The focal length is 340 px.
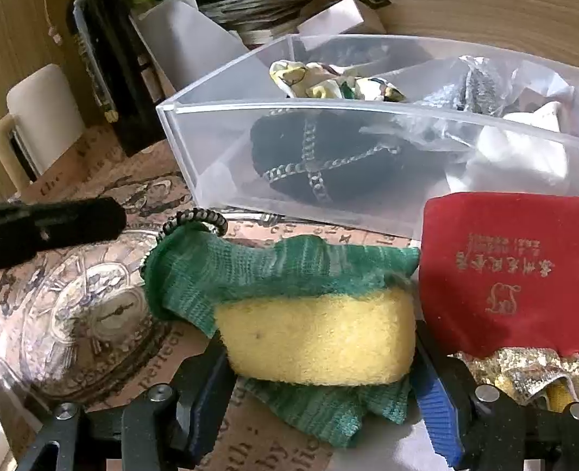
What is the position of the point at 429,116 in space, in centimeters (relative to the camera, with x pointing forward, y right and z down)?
(11.1, 5.1, -4.5)

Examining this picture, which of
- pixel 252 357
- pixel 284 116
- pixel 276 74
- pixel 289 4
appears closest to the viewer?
pixel 252 357

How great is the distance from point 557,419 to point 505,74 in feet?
0.578

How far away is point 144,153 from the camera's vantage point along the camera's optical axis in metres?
0.323

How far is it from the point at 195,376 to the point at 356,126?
110mm

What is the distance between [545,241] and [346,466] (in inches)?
4.27

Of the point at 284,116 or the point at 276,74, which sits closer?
the point at 284,116

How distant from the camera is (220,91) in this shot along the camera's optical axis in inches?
8.06

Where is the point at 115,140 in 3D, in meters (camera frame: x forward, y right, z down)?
(0.379, -0.227, -0.123)

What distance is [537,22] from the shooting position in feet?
0.720

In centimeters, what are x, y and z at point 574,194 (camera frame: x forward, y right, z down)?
(10.0, 11.6, -1.8)

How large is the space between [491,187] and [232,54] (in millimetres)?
292

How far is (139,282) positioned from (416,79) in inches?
10.42

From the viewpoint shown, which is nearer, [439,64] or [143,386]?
[143,386]

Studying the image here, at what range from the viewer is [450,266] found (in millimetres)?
110

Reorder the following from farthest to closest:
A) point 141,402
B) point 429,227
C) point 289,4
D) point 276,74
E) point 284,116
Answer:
1. point 289,4
2. point 276,74
3. point 284,116
4. point 429,227
5. point 141,402

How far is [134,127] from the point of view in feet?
1.083

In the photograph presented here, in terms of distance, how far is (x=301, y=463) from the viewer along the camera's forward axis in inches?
3.76

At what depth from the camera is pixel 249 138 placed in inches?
6.38

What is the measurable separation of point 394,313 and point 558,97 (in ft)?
0.836

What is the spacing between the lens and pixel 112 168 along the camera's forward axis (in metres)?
0.325

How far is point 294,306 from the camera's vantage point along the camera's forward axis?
0.283ft

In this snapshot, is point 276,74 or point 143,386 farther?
point 276,74
